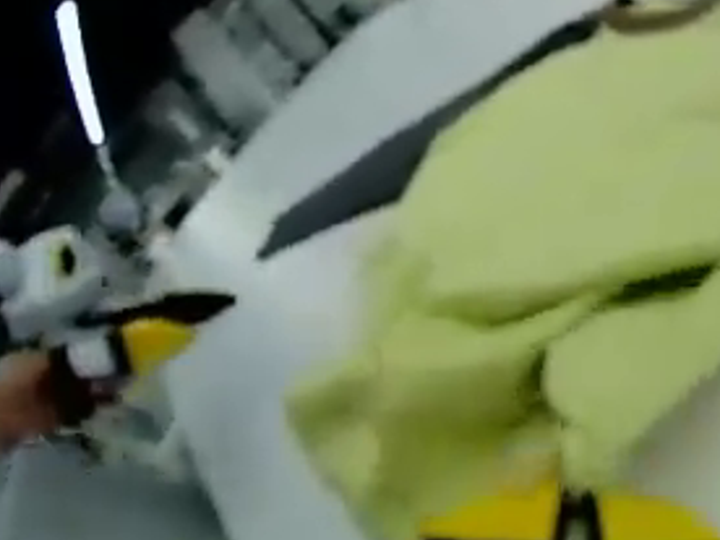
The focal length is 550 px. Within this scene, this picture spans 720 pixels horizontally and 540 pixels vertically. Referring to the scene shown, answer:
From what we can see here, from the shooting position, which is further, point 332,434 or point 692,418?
point 332,434

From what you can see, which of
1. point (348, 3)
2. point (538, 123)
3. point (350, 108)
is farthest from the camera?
point (348, 3)

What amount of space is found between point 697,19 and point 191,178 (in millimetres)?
5355

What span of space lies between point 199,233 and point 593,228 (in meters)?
1.138

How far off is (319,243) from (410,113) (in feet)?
0.589

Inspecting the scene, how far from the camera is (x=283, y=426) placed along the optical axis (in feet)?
1.133

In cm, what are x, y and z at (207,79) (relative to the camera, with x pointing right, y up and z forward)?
(-182.7, 199.8, 573.9)

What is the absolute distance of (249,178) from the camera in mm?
1138

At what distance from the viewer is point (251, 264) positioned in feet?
2.151

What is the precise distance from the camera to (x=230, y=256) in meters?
0.783

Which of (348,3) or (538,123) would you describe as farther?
(348,3)

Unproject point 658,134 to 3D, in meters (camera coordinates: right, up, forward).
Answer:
(0.133, 0.062, 0.216)

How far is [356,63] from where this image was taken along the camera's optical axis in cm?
117.9

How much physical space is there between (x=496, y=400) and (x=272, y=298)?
37.5 centimetres

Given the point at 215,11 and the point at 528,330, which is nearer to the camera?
the point at 528,330

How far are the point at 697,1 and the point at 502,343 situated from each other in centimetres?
27.8

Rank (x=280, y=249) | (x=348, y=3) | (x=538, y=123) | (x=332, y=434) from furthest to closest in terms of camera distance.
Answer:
(x=348, y=3)
(x=280, y=249)
(x=538, y=123)
(x=332, y=434)

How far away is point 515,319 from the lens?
0.176 meters

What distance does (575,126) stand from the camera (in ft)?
0.886

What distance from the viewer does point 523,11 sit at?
1.824ft

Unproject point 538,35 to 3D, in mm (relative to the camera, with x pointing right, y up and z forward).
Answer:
(158, 223, 464)

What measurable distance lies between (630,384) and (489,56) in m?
0.474

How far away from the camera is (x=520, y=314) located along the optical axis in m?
0.175
